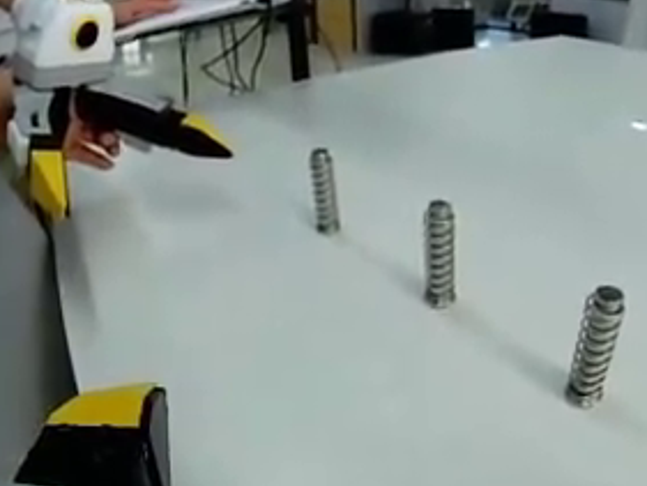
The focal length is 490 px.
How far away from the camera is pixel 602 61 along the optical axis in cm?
84.0

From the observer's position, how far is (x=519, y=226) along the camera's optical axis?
1.043 feet

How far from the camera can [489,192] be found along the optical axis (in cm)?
37.0

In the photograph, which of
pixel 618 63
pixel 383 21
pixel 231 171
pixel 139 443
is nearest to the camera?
pixel 139 443

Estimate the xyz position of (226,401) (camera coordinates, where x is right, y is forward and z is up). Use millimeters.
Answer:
(-47, 216, -74)

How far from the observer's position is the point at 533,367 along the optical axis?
207 millimetres

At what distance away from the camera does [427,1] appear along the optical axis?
4.53m

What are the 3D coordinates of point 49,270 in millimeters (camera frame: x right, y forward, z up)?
(-225, 353, -28)

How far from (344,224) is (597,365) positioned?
0.21 m

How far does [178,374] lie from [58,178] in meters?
0.17

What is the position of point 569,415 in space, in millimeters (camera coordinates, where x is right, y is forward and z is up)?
(100, 178, -76)

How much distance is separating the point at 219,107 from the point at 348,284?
50.5cm

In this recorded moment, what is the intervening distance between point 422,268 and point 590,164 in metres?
0.23

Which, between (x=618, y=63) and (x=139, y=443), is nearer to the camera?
(x=139, y=443)

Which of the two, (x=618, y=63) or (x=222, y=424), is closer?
(x=222, y=424)

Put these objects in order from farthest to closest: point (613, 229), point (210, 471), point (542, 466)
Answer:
point (613, 229)
point (210, 471)
point (542, 466)

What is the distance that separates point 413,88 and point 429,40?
4.31 m

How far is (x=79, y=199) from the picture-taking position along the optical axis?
1.476 ft

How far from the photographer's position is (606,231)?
0.972 feet

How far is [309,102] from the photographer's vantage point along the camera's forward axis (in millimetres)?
674

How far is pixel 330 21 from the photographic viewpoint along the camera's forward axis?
470.9cm

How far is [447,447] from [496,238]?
0.554ft
